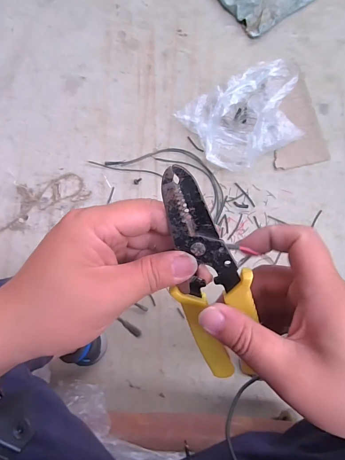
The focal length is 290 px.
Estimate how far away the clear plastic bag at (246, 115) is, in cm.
74.9
